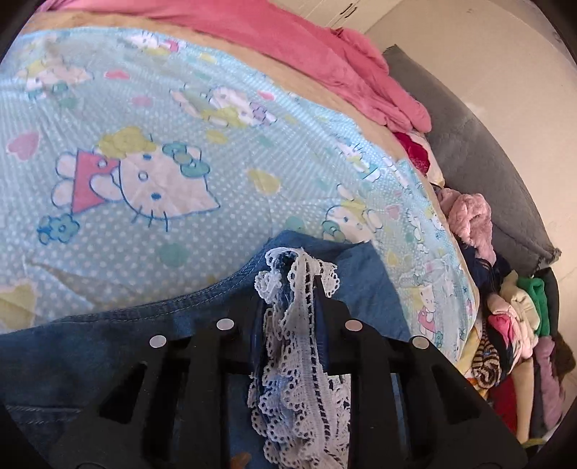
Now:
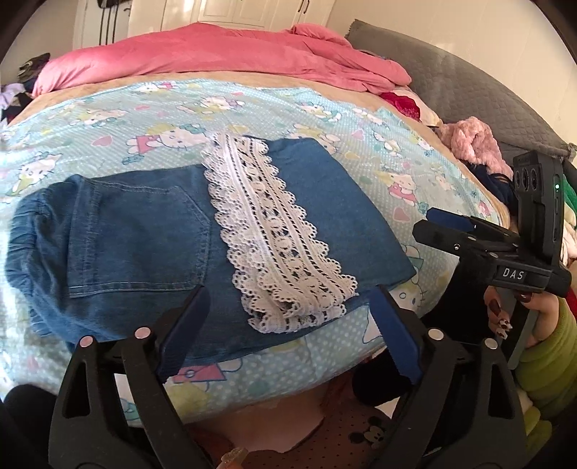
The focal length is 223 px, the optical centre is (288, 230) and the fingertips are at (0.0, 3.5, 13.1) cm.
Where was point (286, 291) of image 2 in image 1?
out of view
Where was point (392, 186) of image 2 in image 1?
[420, 313]
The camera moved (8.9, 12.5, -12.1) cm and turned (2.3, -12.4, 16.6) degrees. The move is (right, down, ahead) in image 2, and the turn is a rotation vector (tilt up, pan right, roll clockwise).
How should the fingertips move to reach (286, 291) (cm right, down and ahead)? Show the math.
Match in image 1: out of view, so can't triangulate
Depth: about 14.1 cm
Right of the camera = (x - centre x) * depth / focal length = (286 - 288) * 14.1 / 223 = -0.1 cm
Down from the camera = (y - centre y) * depth / focal length = (291 - 230) * 14.1 / 223 = 3.9 cm
From the fingertips = (right, down, depth) - fingertips = (-0.1, 3.9, 14.1) - (0.0, 3.5, 13.1) = (-0.1, 0.4, 1.0) cm
Between the fingers? maybe
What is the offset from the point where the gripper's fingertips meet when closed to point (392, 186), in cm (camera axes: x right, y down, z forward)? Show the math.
Match in image 1: (420, 313)
Lens distortion: too large to triangulate
Depth: about 31.8 cm
Right of the camera: about 16.3 cm
Down from the camera: about -6.8 cm
From the fingertips = (right, down, depth) - fingertips = (16.3, -6.8, 31.8) - (0.0, 3.5, 13.1) = (16.3, -10.3, 18.7) cm
Between the fingers? no
